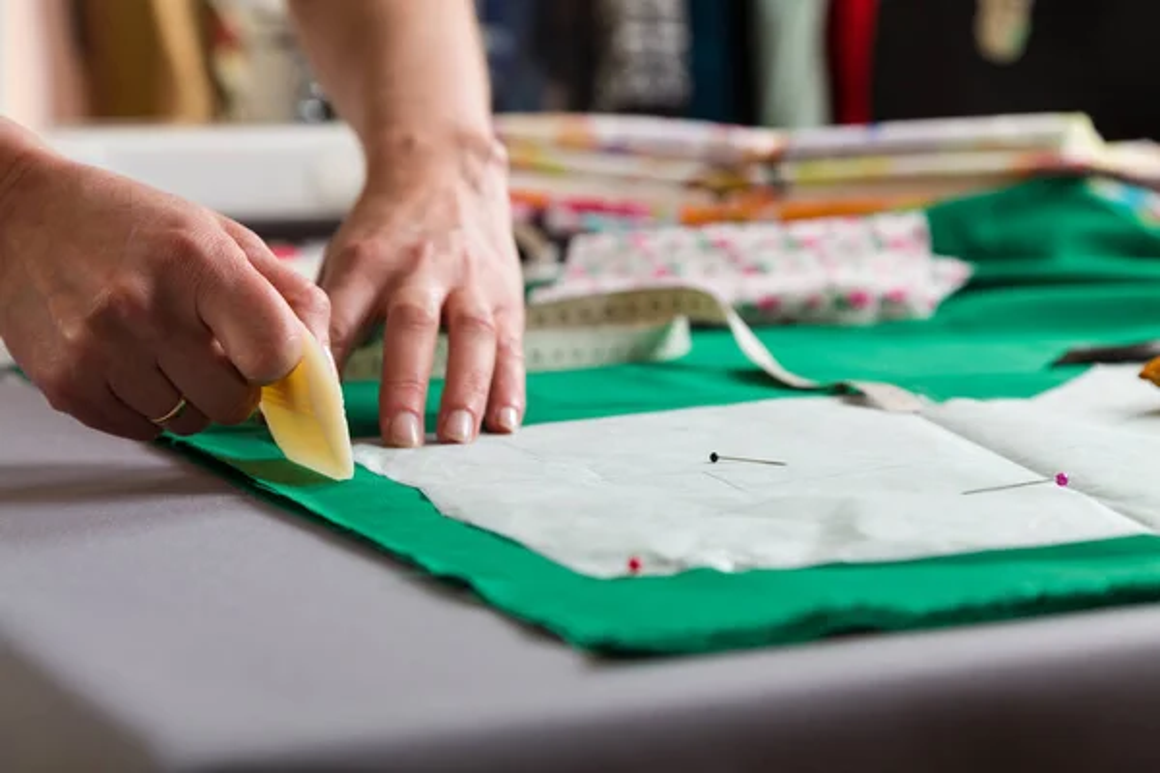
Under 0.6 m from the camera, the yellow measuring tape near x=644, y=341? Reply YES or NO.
NO
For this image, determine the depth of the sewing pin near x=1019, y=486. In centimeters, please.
About 102.8 cm.
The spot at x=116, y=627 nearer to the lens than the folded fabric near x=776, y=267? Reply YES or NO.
YES
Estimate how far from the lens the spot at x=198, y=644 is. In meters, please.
Maybe 0.869 m.
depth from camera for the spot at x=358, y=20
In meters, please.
Approximately 1.457 m.
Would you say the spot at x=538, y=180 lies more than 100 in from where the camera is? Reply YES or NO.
NO
